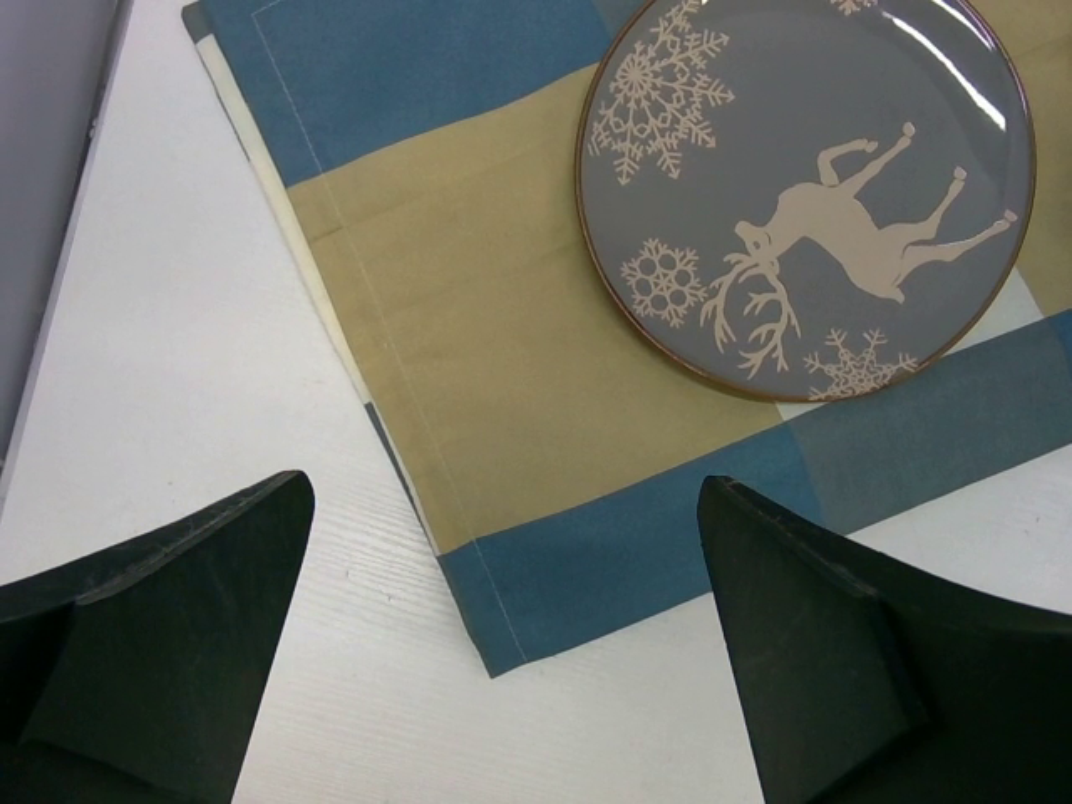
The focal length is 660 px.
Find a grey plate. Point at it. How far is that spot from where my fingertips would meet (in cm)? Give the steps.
Where the fingertips would meet: pixel (504, 487), depth ≈ 14.9 cm
Grey plate: pixel (806, 171), depth ≈ 31.3 cm
Ahead = object depth - fingertip depth = 31.3 - 14.9 = 16.4 cm
Right of the fingertips ≈ 13.9 cm
Down from the fingertips ≈ -13.3 cm
Distance = sqrt(ahead^2 + right^2 + down^2) = sqrt(16.4^2 + 13.9^2 + (-13.3)^2) = 25.3 cm
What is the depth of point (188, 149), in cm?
31.9
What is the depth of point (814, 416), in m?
0.315
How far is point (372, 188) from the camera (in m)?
0.317
